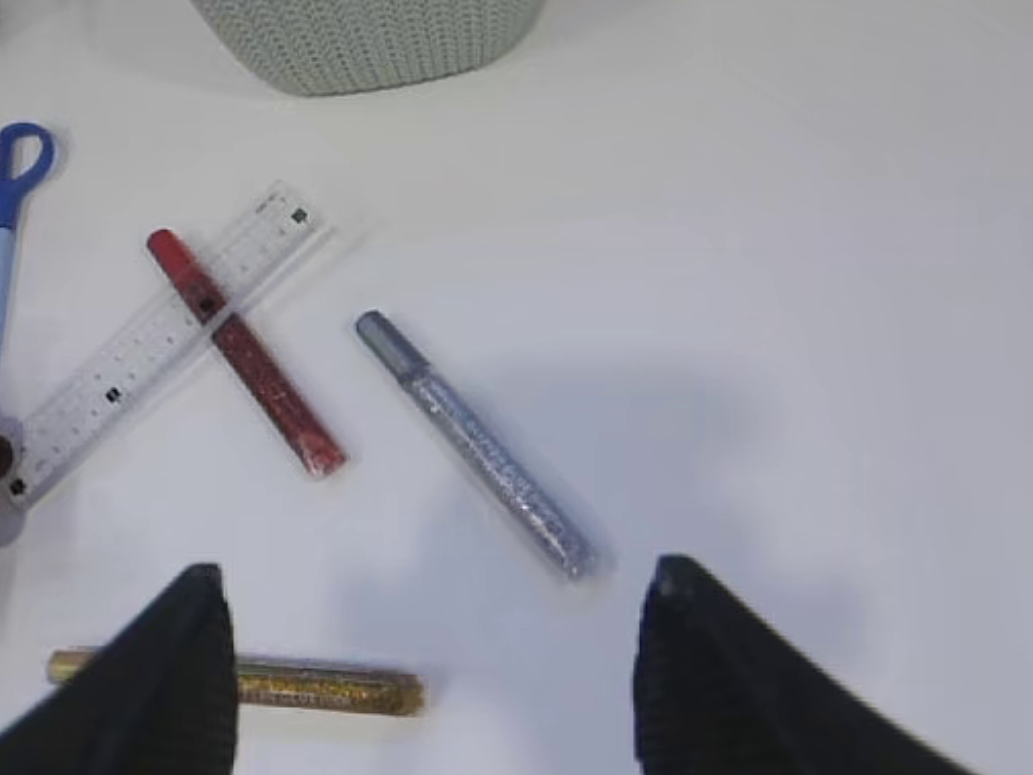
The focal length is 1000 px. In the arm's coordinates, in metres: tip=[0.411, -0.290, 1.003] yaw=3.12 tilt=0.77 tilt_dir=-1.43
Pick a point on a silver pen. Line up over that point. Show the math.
Silver pen: pixel (519, 493)
Spot straight below the gripper: (522, 672)
Error right in the image ≈ 0.002 m
Error up in the image ≈ 0.059 m
Image right, in the arm's axes = (cos(yaw), sin(yaw)) = (cos(3.12), sin(3.12)) = (-1.000, 0.022)
Image up, in the arm's axes = (-sin(yaw), cos(yaw)) = (-0.022, -1.000)
Move = error right × image right + error up × image up = 0.002 × (-1.000, 0.022) + 0.059 × (-0.022, -1.000) = (-0.003, -0.059) m
New position = tip + move = (0.411, -0.290) + (-0.003, -0.059) = (0.408, -0.349) m
Length of the move = √((-0.003)² + (-0.059)²) = 0.059 m
Lined up to begin with (within 0.02 m)? 0.059 ≥ 0.02, so no
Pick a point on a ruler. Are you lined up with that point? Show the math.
Ruler: pixel (281, 226)
Spot straight below the gripper: (522, 672)
Error right in the image ≈ -0.087 m
Error up in the image ≈ 0.167 m
Image right, in the arm's axes = (cos(yaw), sin(yaw)) = (cos(3.12), sin(3.12)) = (-1.000, 0.022)
Image up, in the arm's axes = (-sin(yaw), cos(yaw)) = (-0.022, -1.000)
Move = error right × image right + error up × image up = -0.087 × (-1.000, 0.022) + 0.167 × (-0.022, -1.000) = (0.083, -0.169) m
New position = tip + move = (0.411, -0.290) + (0.083, -0.169) = (0.494, -0.459) m
Length of the move = √(0.083² + (-0.169)²) = 0.188 m
Lined up (within 0.02 m)? 0.188 ≥ 0.02, so no
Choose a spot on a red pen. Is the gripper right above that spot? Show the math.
Red pen: pixel (244, 353)
Spot straight below the gripper: (522, 672)
Error right in the image ≈ -0.102 m
Error up in the image ≈ 0.118 m
Image right, in the arm's axes = (cos(yaw), sin(yaw)) = (cos(3.12), sin(3.12)) = (-1.000, 0.022)
Image up, in the arm's axes = (-sin(yaw), cos(yaw)) = (-0.022, -1.000)
Move = error right × image right + error up × image up = -0.102 × (-1.000, 0.022) + 0.118 × (-0.022, -1.000) = (0.099, -0.120) m
New position = tip + move = (0.411, -0.290) + (0.099, -0.120) = (0.510, -0.410) m
Length of the move = √(0.099² + (-0.120)²) = 0.156 m
Lined up (within 0.02 m)? 0.156 ≥ 0.02, so no
